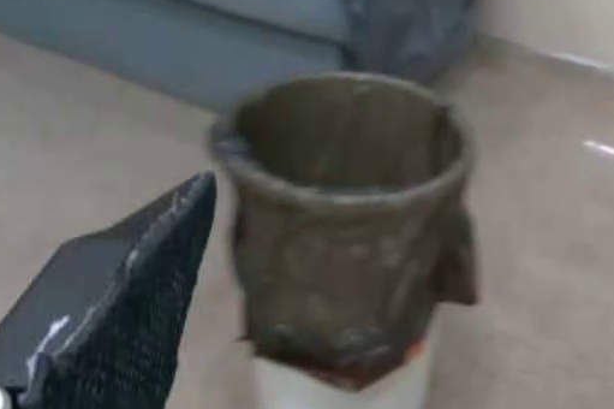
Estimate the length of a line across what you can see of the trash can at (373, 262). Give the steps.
True size ≈ 22.2 cm
Edges: (240, 286), (473, 244)
Size in pixels = √((473 - 240)² + (286 - 244)²) = 237 px
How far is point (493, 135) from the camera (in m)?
1.19
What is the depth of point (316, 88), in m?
0.65
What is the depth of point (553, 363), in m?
0.72
